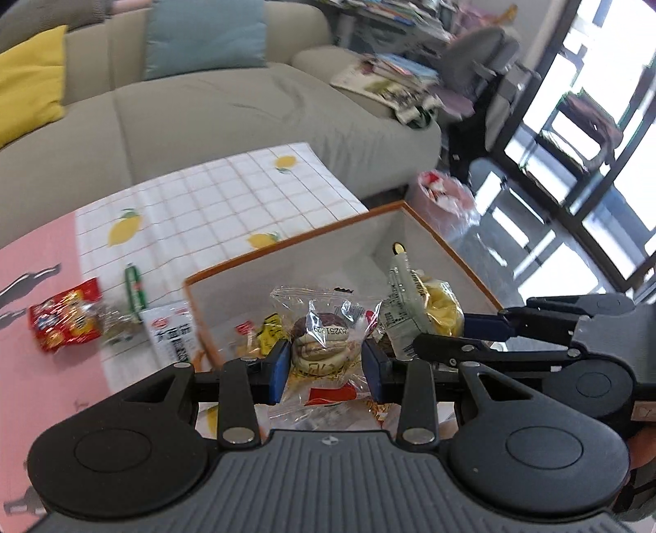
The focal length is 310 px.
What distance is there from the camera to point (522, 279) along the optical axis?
4.672 feet

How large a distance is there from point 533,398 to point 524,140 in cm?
223.0

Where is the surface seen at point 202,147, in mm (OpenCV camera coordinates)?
(-263, -262, 558)

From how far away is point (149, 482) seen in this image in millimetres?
40

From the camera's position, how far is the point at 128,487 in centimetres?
3.7

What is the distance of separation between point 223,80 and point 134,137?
36.6 centimetres

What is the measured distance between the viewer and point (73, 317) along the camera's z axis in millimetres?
270

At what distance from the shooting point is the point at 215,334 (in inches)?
12.82

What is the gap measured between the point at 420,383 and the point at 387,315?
113 mm

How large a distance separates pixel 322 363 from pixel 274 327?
0.628ft

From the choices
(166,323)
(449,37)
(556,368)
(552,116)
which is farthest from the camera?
(552,116)

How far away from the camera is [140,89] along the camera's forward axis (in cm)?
67.2

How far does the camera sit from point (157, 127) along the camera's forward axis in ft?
1.864

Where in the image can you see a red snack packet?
(66, 320)

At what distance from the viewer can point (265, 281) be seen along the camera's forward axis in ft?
1.075

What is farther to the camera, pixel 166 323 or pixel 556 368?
pixel 166 323

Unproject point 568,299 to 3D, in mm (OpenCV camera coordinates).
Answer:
(158, 17, 156)

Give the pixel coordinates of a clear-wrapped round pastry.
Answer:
[323, 349]

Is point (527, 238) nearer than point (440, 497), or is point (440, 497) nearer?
point (440, 497)
